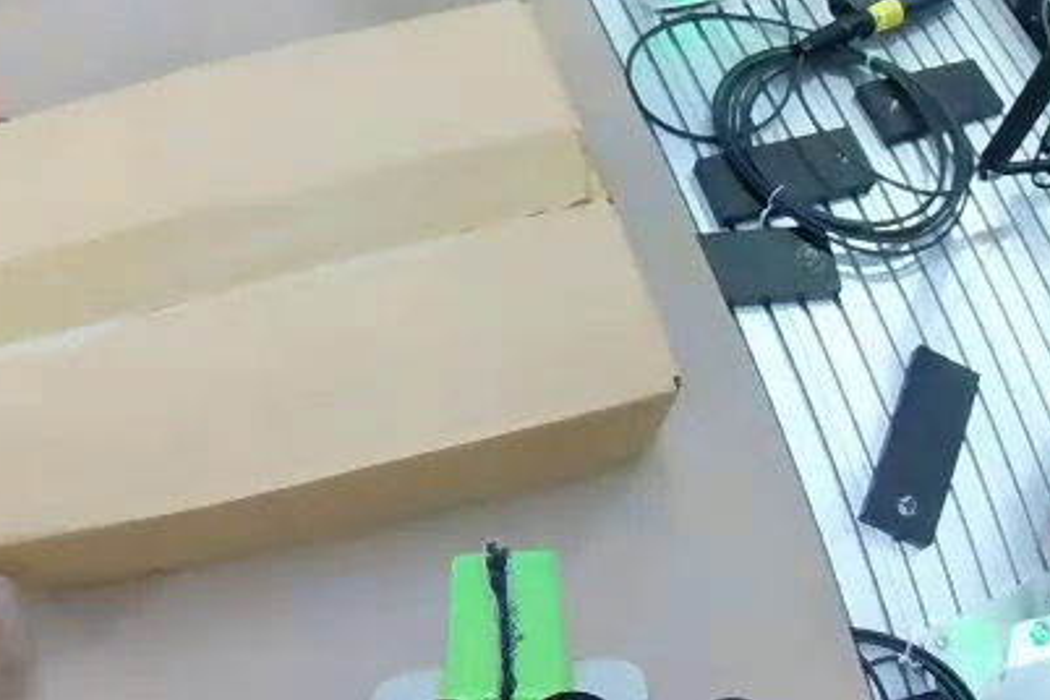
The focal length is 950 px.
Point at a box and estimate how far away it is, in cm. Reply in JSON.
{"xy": [309, 288], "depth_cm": 44.5}
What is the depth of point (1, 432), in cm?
42.4
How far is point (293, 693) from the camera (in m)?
0.469
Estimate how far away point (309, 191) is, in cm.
46.7
